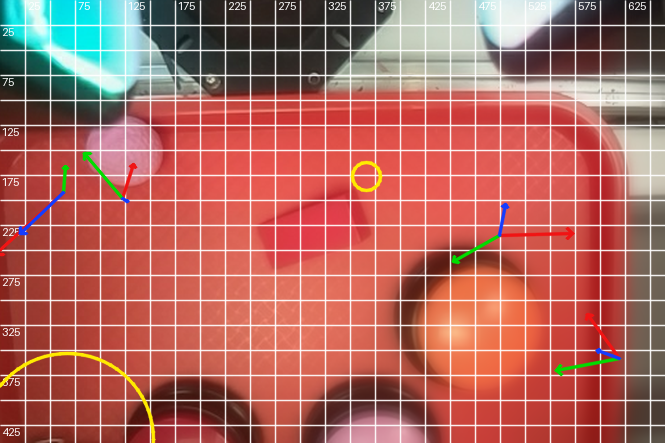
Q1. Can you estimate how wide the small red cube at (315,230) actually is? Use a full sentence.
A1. The small red cube at (315,230) is approximately 3.3 centimetres in width.

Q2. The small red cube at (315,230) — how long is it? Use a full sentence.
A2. Based on the photo, the length of the small red cube at (315,230) is estimated at 6.8 centimetres.

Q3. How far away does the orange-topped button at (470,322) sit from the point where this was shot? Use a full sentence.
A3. From the lens, the orange-topped button at (470,322) is about 26.1 centimetres away.

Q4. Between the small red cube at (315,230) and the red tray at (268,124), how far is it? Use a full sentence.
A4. Going straight from the red tray at (268,124) to the small red cube at (315,230) covers 7.4 centimetres.

